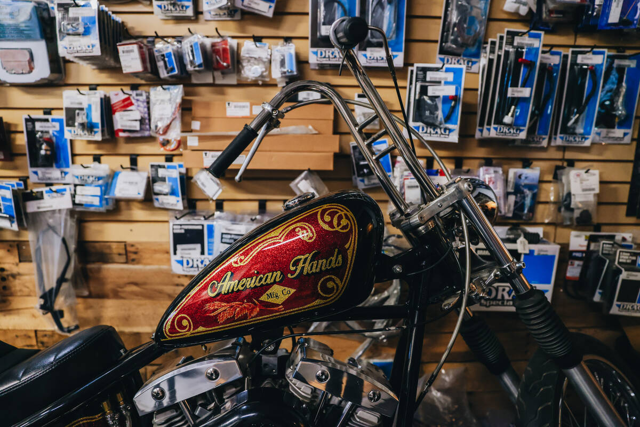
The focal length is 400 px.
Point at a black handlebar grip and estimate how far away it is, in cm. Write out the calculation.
Position in the image: (232, 151)
Edge pixels: (211, 174), (252, 128)
Span in the image = √((252 - 211)² + (174 - 128)²) = 62 px
Actual span ≈ 12.3 cm
Distance = focal length · actual span / span in the image = 400 · 12.3 / 62 = 79.4 cm
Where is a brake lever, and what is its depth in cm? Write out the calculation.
Position in the image: (252, 153)
Edge pixels: (236, 182), (266, 124)
Span in the image = √((266 - 236)² + (182 - 124)²) = 65 px
Actual span ≈ 12.8 cm
Distance = focal length · actual span / span in the image = 400 · 12.8 / 65 = 78.8 cm
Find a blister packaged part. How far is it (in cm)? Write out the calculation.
Position in the image: (516, 83)
Edge pixels: (506, 137), (525, 33)
Span in the image = √((525 - 506)² + (137 - 33)²) = 106 px
Actual span ≈ 33.2 cm
Distance = focal length · actual span / span in the image = 400 · 33.2 / 106 = 125.3 cm
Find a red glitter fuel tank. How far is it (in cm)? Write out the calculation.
Position in the image: (282, 273)
Edge pixels: (156, 339), (383, 221)
Span in the image = √((383 - 156)² + (339 - 221)²) = 256 px
Actual span ≈ 45.6 cm
Distance = focal length · actual span / span in the image = 400 · 45.6 / 256 = 71.2 cm
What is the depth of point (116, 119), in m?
1.335
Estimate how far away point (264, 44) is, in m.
1.300
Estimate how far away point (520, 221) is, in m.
1.389
